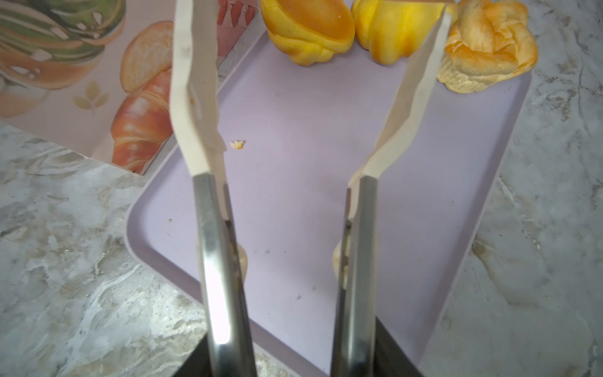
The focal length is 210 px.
<question>What's the range from the camera to the flat lilac tray @ (294, 170)?</question>
<answer>roughly 20.4 centimeters</answer>
<question>What's the range from the camera to the point at (483, 123)?</question>
<answer>roughly 22.8 centimeters</answer>
<question>What's the range from the camera to the point at (362, 113)?</question>
<answer>roughly 22.0 centimeters</answer>
